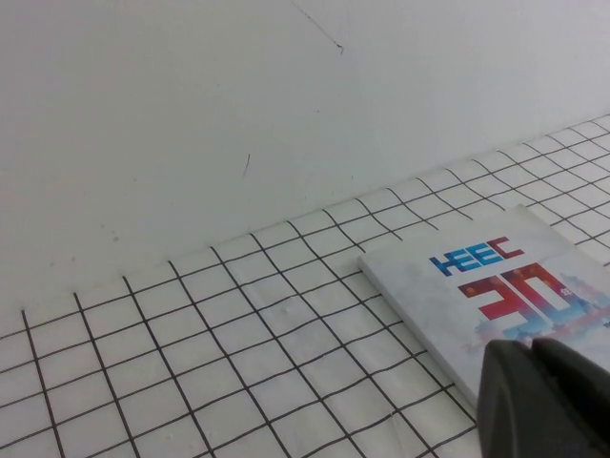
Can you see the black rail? No.
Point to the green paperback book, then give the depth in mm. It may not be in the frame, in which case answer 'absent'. absent
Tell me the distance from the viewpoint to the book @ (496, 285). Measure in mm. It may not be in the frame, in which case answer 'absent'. 572 millimeters.
